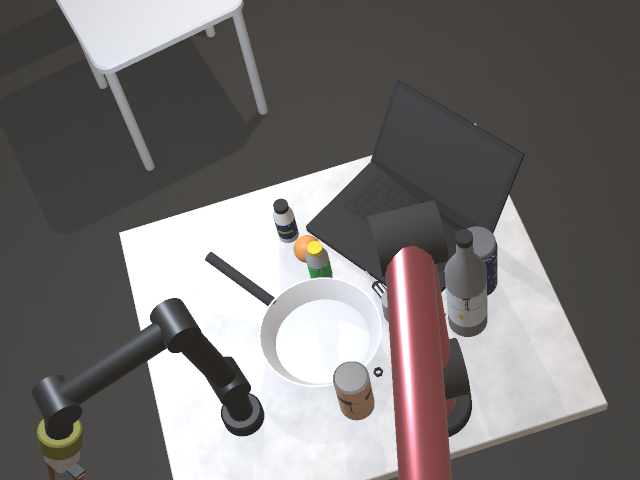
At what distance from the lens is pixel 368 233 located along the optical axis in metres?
2.352

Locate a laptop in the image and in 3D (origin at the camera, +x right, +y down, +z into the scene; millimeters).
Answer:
(421, 172), at (211, -140, 2373)

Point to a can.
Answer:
(354, 390)

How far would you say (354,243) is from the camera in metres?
2.344

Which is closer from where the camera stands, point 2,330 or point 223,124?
point 2,330

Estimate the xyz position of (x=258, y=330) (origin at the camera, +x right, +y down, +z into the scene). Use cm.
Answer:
(-12.3, 18.0, 227.6)

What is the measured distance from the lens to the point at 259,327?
7.308ft

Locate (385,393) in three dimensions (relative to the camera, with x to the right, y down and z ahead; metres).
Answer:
(0.124, 0.291, 2.166)

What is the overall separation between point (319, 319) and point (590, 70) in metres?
1.512

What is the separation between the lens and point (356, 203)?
239.6 centimetres

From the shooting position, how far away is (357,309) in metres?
2.265

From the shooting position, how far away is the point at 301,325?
7.430 ft

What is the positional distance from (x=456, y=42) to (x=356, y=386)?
5.660 ft

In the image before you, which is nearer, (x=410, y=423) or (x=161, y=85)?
(x=410, y=423)

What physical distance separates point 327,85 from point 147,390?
1.097 metres

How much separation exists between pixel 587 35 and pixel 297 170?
97.5 cm

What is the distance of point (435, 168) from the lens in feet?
7.700

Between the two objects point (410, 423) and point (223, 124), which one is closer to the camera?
point (410, 423)

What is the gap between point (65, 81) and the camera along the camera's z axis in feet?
11.876
